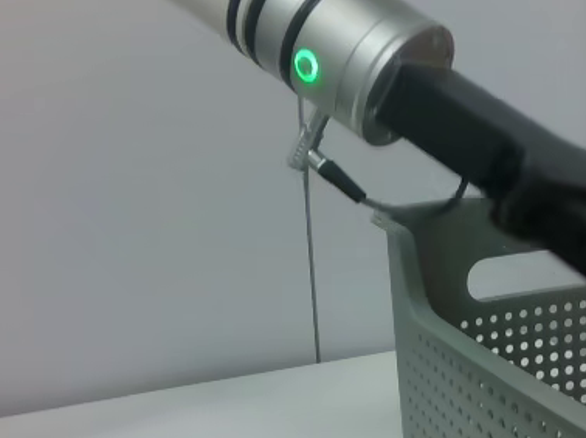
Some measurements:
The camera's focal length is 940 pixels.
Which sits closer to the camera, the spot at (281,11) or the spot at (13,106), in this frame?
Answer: The spot at (281,11) is closest.
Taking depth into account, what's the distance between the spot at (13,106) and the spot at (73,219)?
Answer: About 103 mm, straight-line.
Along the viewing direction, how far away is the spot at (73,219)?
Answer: Approximately 814 mm.
